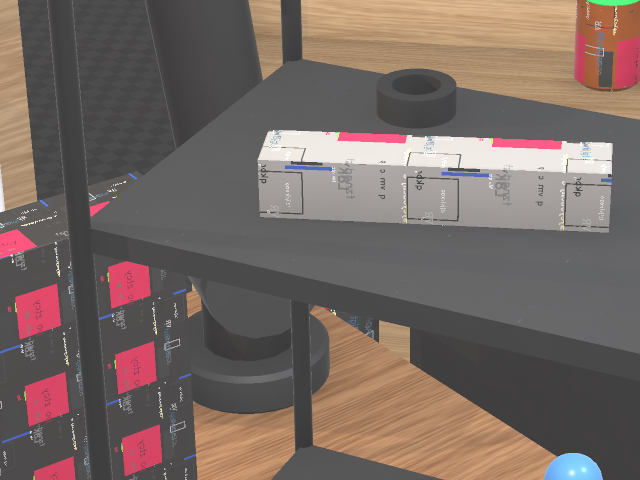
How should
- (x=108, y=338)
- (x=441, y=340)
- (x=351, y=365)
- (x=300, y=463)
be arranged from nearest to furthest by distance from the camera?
(x=108, y=338)
(x=300, y=463)
(x=351, y=365)
(x=441, y=340)

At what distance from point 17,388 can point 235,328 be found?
0.997 feet

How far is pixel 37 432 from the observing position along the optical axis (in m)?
1.330

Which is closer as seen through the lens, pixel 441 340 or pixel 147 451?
pixel 147 451

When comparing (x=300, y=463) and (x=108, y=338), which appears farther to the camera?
(x=300, y=463)

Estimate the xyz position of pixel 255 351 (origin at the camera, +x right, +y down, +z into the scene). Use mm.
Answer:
(-51, 88, 1617)

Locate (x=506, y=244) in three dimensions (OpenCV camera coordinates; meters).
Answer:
(0.106, 0.003, 1.157)

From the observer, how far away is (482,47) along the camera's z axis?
255.4cm

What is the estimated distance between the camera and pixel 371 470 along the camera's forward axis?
4.972ft

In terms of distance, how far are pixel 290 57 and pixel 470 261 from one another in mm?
304

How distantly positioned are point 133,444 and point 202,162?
0.229m

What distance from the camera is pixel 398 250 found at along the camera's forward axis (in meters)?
1.153

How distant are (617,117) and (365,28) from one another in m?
1.293

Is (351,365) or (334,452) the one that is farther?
(351,365)

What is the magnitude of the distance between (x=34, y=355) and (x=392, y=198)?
27.7 cm

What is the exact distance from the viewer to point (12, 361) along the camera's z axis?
1.296 m

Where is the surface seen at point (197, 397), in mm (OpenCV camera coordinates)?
(-97, 125, 1622)

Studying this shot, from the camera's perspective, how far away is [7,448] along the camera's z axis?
132.1cm

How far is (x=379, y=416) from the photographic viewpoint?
161.0cm

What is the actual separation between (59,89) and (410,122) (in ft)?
0.834

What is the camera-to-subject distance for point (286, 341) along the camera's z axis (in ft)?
5.349

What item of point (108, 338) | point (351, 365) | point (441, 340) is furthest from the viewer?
point (441, 340)

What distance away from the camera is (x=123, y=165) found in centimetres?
363.0
